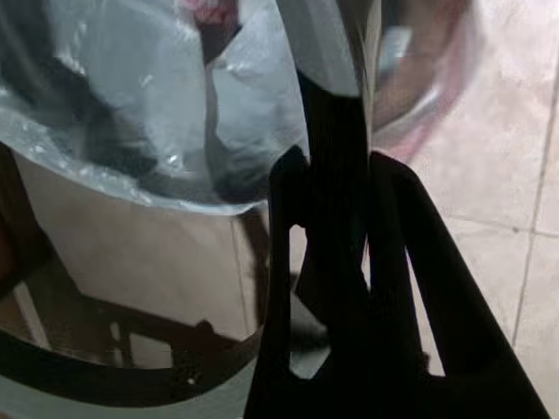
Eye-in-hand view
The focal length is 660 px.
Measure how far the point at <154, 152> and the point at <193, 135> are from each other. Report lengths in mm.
About 22 mm, straight-line.
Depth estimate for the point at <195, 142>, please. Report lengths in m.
Depth: 0.346 m.
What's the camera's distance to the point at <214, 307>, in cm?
Looks like 81.5 cm.
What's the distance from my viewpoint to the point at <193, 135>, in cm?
34.7 cm.
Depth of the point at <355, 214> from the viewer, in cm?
11.7 cm or so.
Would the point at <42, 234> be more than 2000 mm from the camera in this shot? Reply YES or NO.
NO
